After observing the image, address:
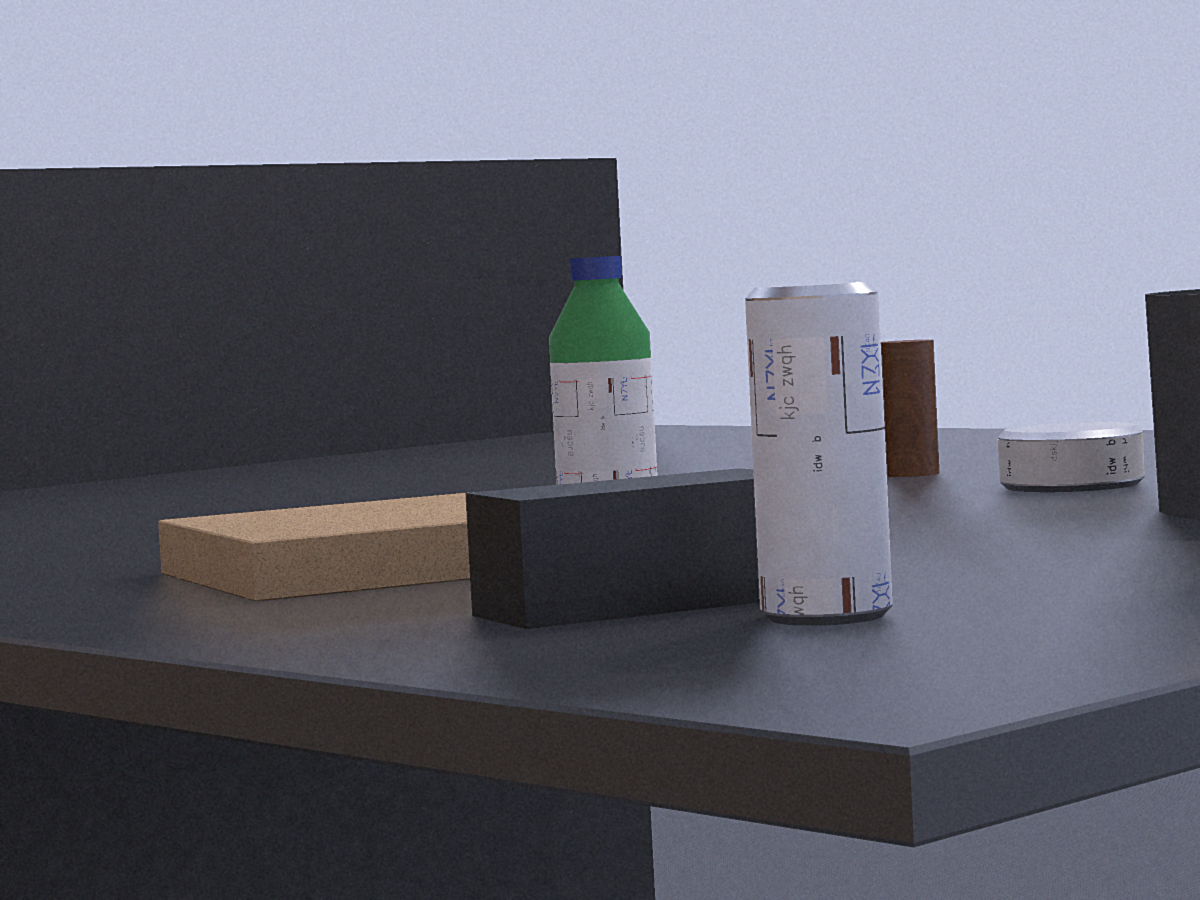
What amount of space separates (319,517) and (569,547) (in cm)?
27.7

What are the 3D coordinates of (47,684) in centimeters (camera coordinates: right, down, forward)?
(-23.3, 9.9, 116.5)

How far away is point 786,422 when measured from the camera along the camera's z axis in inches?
42.67

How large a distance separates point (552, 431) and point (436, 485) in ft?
1.78

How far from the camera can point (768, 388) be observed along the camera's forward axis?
1.09 meters

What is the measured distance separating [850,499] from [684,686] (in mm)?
160

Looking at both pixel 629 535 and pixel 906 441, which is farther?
pixel 906 441

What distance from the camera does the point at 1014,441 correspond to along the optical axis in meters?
1.62

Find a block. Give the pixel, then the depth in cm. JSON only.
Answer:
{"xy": [613, 548], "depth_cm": 114.1}

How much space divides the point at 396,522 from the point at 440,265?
40.94 inches

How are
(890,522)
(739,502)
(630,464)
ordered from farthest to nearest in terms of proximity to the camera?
(630,464)
(890,522)
(739,502)

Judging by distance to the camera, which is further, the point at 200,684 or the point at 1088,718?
the point at 200,684

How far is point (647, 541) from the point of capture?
114.8 centimetres

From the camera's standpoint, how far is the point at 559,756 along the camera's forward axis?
92.8cm

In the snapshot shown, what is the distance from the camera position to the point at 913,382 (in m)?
1.76

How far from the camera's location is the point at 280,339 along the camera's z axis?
2237mm

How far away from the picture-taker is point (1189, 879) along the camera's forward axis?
442.8cm

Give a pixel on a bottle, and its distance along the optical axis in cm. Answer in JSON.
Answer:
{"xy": [601, 380], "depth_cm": 160.7}

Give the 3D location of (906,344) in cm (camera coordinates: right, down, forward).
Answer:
(19.5, -6.7, 176.1)
